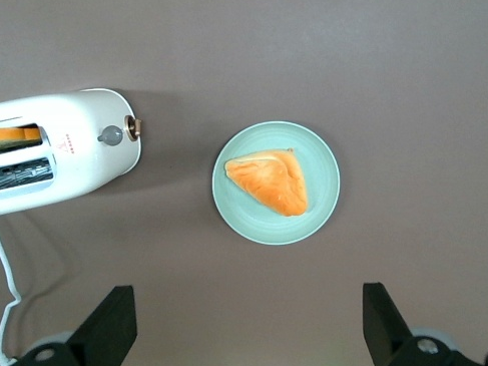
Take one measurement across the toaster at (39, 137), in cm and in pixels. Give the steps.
Physical span ≈ 12.6 cm
Opposite edges: (32, 97), (52, 203)
Apparent span = sqrt((52 - 32)^2 + (203 - 97)^2) = 108 px
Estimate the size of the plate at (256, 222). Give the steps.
Physical span ≈ 20.0 cm
Opposite edges: (212, 183), (339, 183)
Apparent span = 339 - 212 = 127 px
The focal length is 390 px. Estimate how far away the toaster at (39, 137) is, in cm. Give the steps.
Depth = focal length * physical span / apparent span = 390 * 12.6 / 108 = 45.5 cm
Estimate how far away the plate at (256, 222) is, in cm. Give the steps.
Depth = focal length * physical span / apparent span = 390 * 20.0 / 127 = 61.4 cm
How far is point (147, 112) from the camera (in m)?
0.60
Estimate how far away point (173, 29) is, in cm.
58.5
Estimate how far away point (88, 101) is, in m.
0.48
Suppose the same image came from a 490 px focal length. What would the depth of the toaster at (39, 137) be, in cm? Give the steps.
Depth = focal length * physical span / apparent span = 490 * 12.6 / 108 = 57.2 cm
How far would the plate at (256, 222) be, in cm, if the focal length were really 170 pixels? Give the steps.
Depth = focal length * physical span / apparent span = 170 * 20.0 / 127 = 26.8 cm
